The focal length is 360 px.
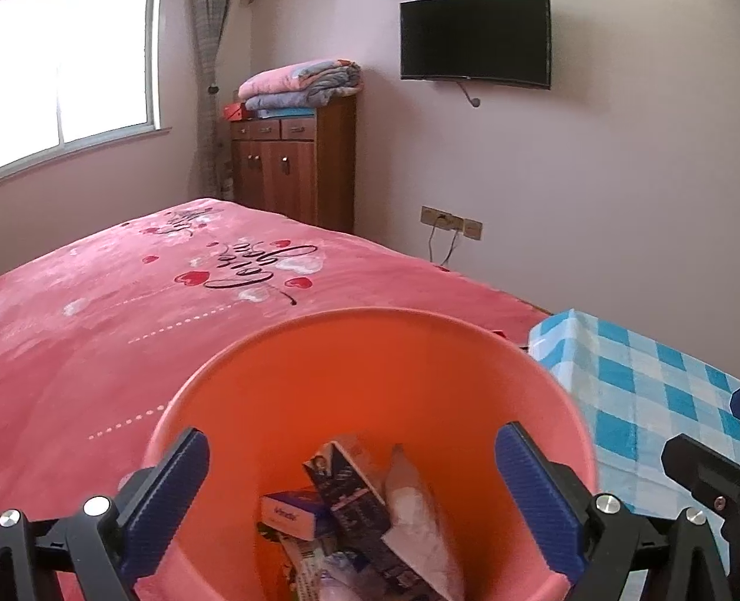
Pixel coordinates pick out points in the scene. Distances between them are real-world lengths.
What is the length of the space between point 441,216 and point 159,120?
1.998 m

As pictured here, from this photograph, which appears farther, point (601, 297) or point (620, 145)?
point (601, 297)

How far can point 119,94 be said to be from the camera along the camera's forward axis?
5.746 feet

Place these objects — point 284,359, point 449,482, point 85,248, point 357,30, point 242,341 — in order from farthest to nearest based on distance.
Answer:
1. point 357,30
2. point 85,248
3. point 449,482
4. point 284,359
5. point 242,341

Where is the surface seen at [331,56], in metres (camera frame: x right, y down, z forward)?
(-0.211, -1.484, 1.811)

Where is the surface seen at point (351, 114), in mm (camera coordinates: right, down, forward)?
(-91, -1059, 1855)

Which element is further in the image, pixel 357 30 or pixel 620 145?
pixel 357 30

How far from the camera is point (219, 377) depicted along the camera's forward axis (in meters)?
0.190

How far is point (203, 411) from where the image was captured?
0.175 meters

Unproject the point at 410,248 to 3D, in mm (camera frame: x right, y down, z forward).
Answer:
(227, -291, 1996)

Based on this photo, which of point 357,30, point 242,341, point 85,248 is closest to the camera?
point 242,341

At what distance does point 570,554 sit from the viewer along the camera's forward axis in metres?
0.057

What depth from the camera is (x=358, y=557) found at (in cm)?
21.5

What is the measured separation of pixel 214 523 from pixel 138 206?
8.382 ft

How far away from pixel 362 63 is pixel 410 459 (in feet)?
6.711

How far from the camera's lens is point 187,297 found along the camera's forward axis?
2.321 ft

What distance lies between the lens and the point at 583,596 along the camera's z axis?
38 millimetres

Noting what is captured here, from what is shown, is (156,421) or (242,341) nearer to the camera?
(242,341)

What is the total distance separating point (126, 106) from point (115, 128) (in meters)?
0.175

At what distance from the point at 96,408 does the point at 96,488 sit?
0.501 ft

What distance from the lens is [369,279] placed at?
2.599 ft

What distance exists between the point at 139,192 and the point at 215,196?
1.934 ft

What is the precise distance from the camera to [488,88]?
135.4 centimetres
